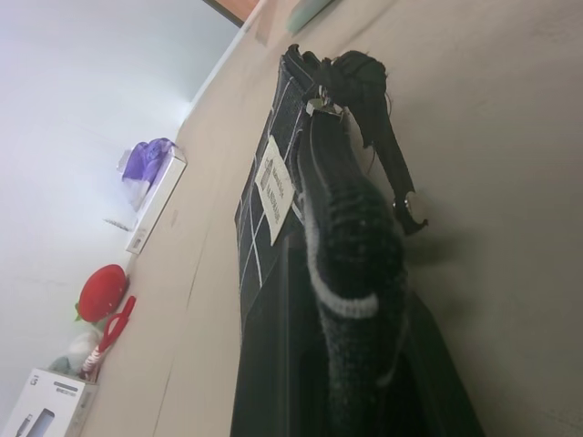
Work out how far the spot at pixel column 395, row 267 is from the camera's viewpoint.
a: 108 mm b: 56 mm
b

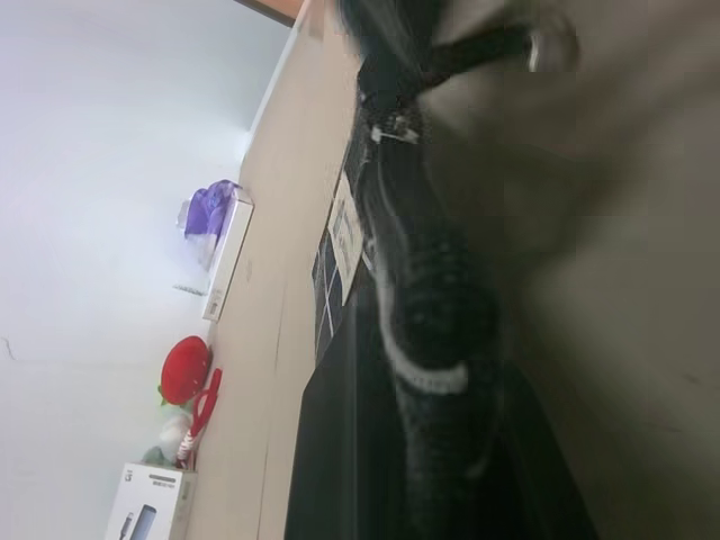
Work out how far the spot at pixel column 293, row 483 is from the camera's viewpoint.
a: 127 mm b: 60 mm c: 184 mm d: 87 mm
b

